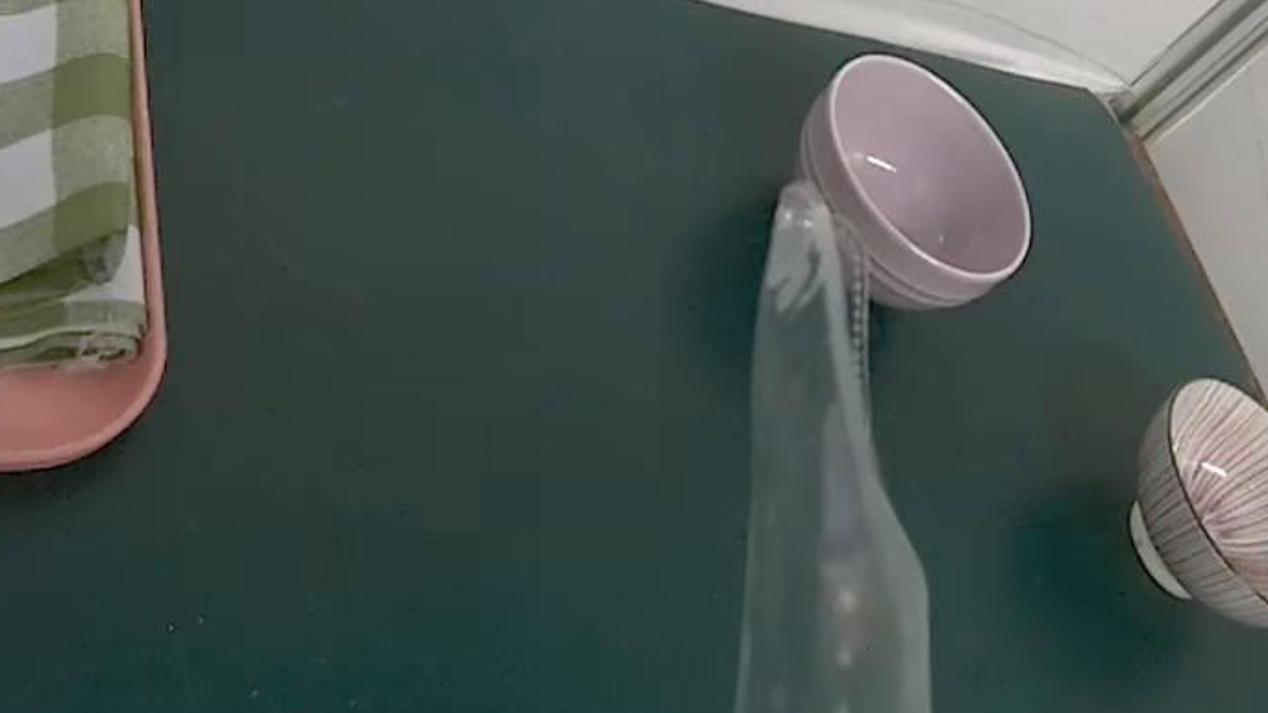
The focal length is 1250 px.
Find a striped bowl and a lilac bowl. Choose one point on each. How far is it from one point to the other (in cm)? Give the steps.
Striped bowl: pixel (1263, 571), depth ~ 58.7 cm
Lilac bowl: pixel (917, 178), depth ~ 59.3 cm
Offset across the image ~ 23.8 cm
Depth offset = 59.3 - 58.7 = 0.6 cm
Distance = sqrt(offset across the image**2 + depth offset**2) = sqrt(23.8**2 + 0.6**2) = 23.8 cm
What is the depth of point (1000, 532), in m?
0.547
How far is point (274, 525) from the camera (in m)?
0.368
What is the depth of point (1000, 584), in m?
0.530
